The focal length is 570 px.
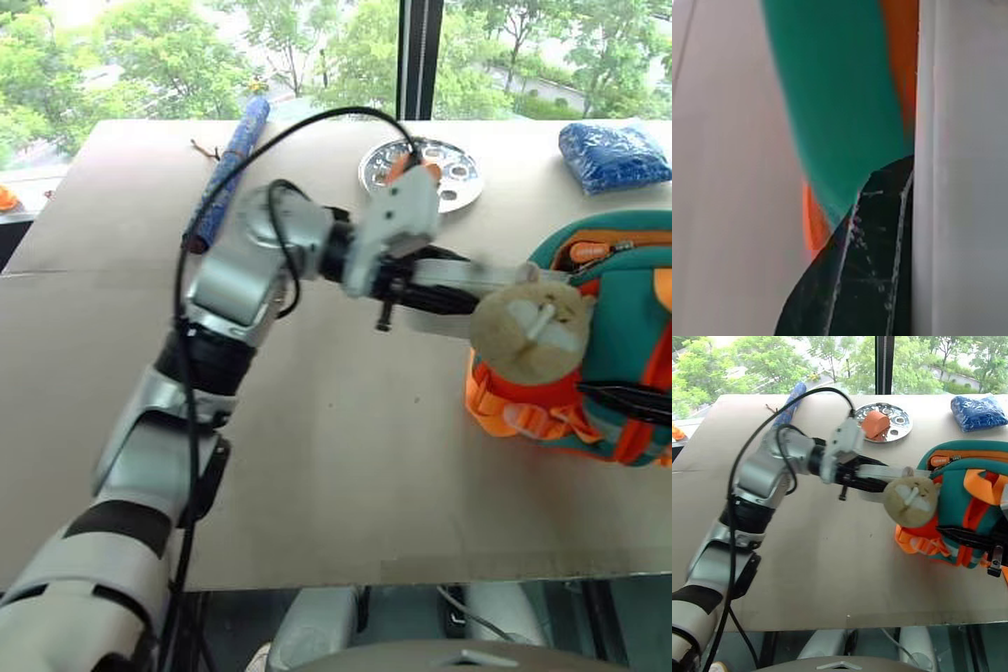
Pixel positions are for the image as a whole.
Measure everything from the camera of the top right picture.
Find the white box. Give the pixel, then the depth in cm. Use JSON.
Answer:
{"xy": [1007, 223], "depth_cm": 6.2}

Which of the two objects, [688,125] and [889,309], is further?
[688,125]

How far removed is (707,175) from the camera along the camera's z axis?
37.3 cm

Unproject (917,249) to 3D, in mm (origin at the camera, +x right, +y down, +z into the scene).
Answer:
(9, 9, 65)

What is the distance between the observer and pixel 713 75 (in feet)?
1.44

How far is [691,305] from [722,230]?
0.149ft

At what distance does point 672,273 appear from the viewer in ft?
1.08

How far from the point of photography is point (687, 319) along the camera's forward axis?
30.8cm

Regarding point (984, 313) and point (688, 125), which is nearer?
point (984, 313)

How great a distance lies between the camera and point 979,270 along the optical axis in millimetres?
60

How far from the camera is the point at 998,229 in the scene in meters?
0.06

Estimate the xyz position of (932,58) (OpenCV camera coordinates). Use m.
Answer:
(0.014, -0.016, 0.081)

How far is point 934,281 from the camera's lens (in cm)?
6.1

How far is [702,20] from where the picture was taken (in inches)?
19.35
